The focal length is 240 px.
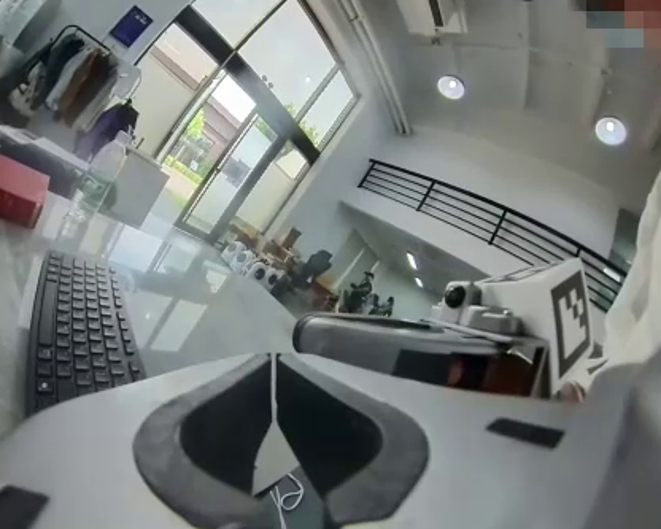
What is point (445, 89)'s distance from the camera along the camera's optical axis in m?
3.844

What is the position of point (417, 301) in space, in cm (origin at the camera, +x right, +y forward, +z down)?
(245.4, 693.3, 104.3)

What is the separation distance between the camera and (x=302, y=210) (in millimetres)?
4772

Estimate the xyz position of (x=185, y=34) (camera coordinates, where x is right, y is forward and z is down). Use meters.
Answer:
(-1.745, 1.917, -3.057)

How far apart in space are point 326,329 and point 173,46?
3.891m

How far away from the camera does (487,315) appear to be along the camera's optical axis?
14.7 centimetres

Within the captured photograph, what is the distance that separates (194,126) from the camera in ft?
8.919

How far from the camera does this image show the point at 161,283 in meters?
0.436

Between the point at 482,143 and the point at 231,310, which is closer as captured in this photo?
the point at 231,310

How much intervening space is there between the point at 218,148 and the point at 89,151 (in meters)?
1.964

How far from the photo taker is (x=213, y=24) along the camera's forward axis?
6.817 feet

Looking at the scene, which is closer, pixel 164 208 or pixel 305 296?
pixel 164 208

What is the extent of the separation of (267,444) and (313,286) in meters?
4.729

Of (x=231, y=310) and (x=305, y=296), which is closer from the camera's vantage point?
(x=231, y=310)

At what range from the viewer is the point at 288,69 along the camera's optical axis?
10.841ft

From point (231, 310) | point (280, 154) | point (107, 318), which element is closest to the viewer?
point (107, 318)

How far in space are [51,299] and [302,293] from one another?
4.469m

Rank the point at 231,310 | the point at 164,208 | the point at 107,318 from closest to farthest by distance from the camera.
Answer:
the point at 107,318 → the point at 231,310 → the point at 164,208

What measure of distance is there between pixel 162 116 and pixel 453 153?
18.240ft

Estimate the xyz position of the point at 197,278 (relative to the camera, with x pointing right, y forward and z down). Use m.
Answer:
(-0.364, 0.602, 0.048)

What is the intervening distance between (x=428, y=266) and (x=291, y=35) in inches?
218.46

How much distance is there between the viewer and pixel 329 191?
508.1cm

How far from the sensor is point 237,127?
127.07 inches
